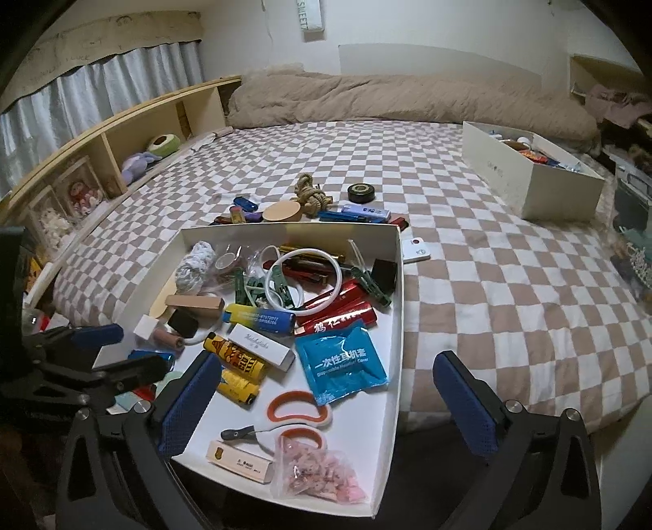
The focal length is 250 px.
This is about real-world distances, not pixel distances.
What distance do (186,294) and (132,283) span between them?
6.21 inches

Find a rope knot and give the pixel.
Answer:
(312, 196)

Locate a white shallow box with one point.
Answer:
(397, 310)

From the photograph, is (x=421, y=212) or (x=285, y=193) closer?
(x=421, y=212)

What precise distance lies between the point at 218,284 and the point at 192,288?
0.04 m

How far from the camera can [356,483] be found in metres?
0.14

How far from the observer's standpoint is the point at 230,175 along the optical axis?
629 millimetres

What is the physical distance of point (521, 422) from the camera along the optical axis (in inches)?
2.06

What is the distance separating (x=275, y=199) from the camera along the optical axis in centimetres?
47.5

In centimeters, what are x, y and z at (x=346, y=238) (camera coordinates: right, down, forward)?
(2.1, -4.8, 28.6)

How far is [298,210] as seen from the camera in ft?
1.33

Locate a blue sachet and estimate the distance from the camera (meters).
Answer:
(340, 360), 0.205 meters

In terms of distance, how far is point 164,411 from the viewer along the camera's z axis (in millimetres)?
62

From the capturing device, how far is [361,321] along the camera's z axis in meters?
0.23

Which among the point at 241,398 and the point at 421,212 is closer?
the point at 241,398

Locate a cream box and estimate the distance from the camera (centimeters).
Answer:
[534, 179], 30.0 centimeters

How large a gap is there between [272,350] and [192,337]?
4.50 inches

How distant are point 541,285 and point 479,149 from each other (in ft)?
1.28

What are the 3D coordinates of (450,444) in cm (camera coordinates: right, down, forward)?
(9.8, 13.2, 15.3)

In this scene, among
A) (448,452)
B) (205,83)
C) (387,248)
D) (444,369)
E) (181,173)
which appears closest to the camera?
(444,369)

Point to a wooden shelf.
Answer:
[122, 135]

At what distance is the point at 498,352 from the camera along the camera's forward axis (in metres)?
0.19

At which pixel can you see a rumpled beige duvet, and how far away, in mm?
(387, 98), 877 mm
